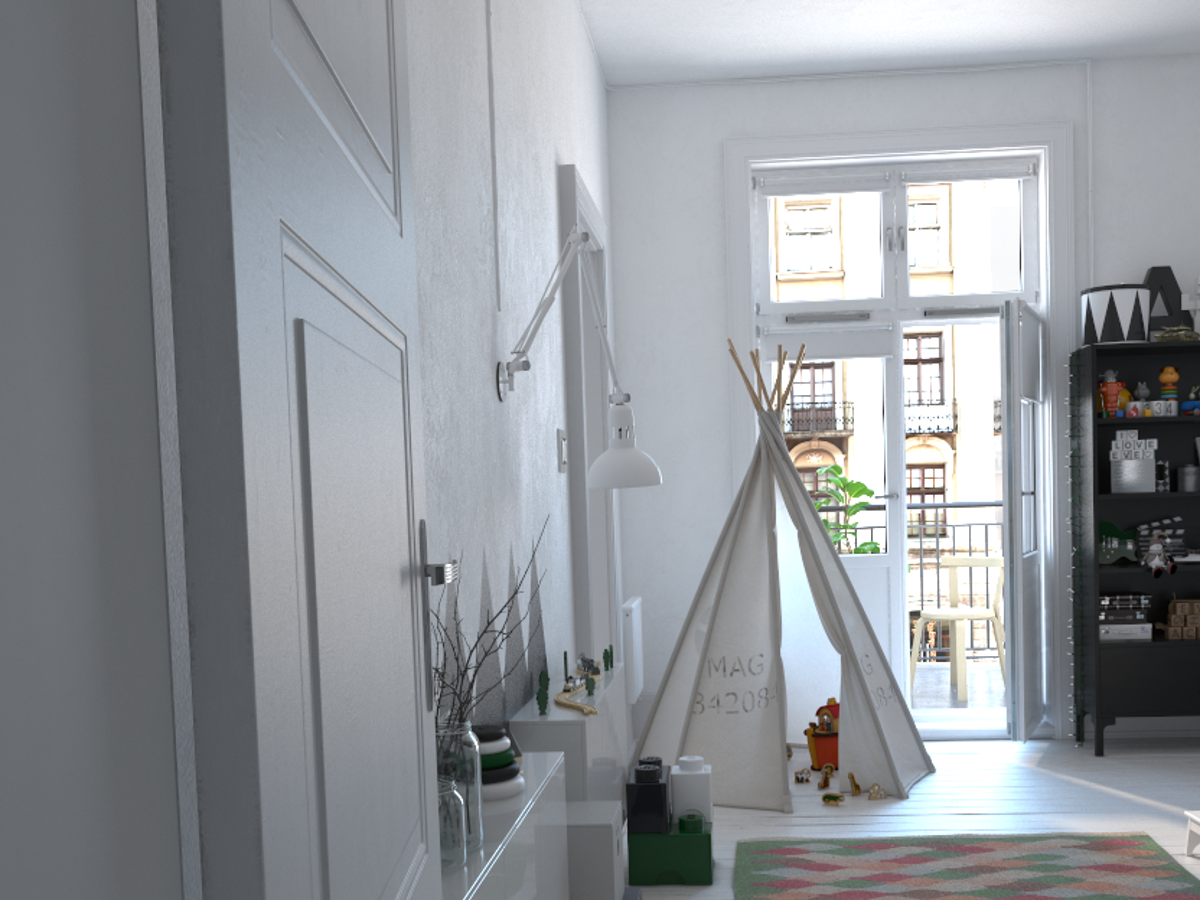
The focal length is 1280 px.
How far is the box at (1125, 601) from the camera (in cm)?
538.1
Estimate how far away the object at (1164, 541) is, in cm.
542.9
